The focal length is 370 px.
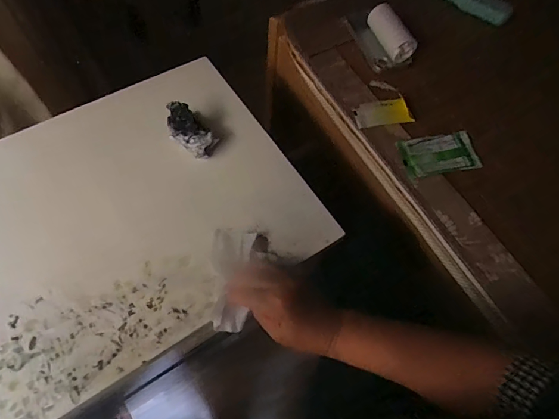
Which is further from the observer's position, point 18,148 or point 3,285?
point 18,148

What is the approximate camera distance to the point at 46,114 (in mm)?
601

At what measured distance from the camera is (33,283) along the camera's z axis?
1.481ft

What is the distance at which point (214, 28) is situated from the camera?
2.600 ft

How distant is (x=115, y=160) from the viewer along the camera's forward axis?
563 millimetres

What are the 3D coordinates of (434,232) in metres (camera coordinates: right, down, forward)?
(0.218, 0.032, 0.524)

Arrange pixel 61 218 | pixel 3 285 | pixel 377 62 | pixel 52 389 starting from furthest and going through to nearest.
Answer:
pixel 377 62
pixel 61 218
pixel 3 285
pixel 52 389

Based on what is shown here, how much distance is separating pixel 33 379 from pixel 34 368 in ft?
0.039

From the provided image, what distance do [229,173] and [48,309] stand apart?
284 mm

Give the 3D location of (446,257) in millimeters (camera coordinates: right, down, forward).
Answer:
(233, 67, 522)

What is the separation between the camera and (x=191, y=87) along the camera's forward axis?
1.948 feet

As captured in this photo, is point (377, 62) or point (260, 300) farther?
point (377, 62)

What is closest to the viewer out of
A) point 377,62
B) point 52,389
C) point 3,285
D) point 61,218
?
point 52,389

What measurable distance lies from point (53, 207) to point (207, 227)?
0.712ft

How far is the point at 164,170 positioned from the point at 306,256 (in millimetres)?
251

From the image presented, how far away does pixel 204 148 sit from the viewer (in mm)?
521

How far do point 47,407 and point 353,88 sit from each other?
584 mm

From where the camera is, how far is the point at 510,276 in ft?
1.530

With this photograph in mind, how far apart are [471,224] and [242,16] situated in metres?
0.604

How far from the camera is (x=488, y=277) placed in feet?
1.569

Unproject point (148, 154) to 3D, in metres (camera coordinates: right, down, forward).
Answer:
(-0.202, -0.085, 0.572)

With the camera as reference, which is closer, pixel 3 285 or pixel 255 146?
pixel 3 285

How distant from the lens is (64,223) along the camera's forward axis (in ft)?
1.635
